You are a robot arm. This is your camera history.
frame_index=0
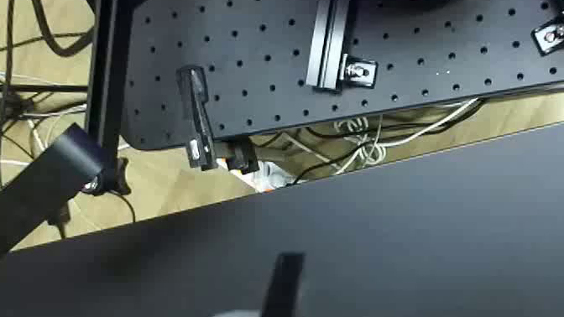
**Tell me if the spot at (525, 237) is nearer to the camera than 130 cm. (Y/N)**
Y.

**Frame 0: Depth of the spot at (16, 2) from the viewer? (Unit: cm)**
Roughly 167.9 cm.

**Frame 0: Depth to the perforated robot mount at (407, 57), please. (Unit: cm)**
Roughly 59.5 cm.

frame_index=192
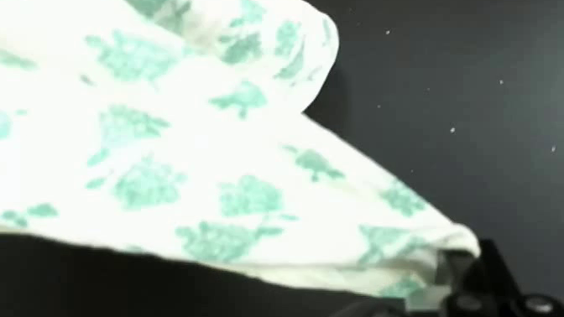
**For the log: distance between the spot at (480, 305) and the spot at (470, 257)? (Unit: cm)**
Roughly 2.7 cm.

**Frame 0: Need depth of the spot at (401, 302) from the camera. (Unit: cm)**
Roughly 62.0 cm.

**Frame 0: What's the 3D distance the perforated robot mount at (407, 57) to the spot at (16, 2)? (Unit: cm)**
Roughly 136.5 cm.

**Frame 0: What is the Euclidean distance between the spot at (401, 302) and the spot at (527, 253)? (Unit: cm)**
Roughly 13.8 cm.

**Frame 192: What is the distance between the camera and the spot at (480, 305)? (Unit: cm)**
Roughly 12.1 cm.

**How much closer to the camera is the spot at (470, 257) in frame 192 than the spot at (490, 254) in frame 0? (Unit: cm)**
44.6 cm.

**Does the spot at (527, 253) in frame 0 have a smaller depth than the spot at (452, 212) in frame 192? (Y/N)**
N.

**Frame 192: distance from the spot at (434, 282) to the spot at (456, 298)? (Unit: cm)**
Roughly 3.1 cm.

